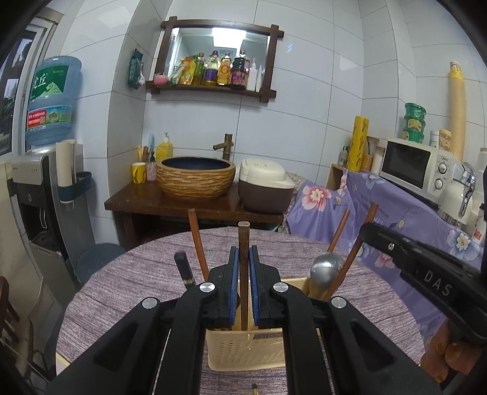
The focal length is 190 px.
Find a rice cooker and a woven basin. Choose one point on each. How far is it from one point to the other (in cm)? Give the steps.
Rice cooker: at (264, 188), depth ~ 68.6 cm
Woven basin: at (196, 177), depth ~ 70.0 cm
Difference in the image plane ~ 26.4 cm
Depth difference = 70.0 - 68.6 = 1.4 cm
Distance = sqrt(difference in the image plane**2 + depth difference**2) = sqrt(26.4**2 + 1.4**2) = 26.4 cm
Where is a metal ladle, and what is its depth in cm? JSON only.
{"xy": [324, 269], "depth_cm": 19.5}
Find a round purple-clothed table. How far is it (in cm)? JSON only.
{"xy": [127, 279], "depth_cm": 32.6}
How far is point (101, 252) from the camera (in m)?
0.693
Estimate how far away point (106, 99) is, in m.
0.537
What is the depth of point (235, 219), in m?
0.740
